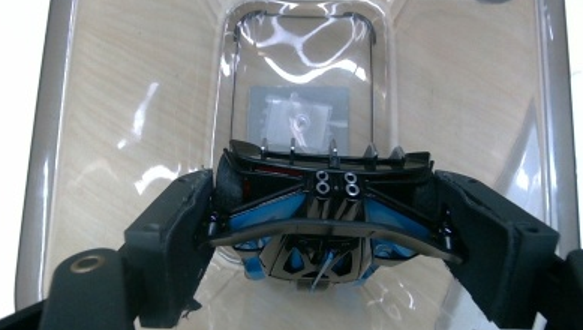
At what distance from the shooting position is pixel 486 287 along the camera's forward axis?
2.90 inches

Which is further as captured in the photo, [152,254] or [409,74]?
[409,74]

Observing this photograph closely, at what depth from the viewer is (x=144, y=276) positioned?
66 millimetres

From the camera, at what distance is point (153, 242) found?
65 millimetres

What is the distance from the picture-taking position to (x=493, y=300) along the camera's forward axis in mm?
71

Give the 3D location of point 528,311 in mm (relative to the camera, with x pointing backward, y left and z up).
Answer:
(-69, -52, -32)

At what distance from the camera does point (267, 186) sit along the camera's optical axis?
9.7 centimetres

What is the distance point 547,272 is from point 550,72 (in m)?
0.230

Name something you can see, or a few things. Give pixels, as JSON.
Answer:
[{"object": "clear smoke-tinted bin", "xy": [129, 102]}]

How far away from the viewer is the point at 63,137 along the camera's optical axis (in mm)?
237

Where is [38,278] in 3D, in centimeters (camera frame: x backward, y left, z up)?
(-22.3, 17.5, -7.8)

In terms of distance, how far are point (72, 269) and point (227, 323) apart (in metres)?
0.178

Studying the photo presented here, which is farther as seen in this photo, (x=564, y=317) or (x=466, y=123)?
(x=466, y=123)

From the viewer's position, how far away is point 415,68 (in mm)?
235

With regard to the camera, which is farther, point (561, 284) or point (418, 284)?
point (418, 284)

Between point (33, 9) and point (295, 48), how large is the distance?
0.206m

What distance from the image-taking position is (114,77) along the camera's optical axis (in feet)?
0.796
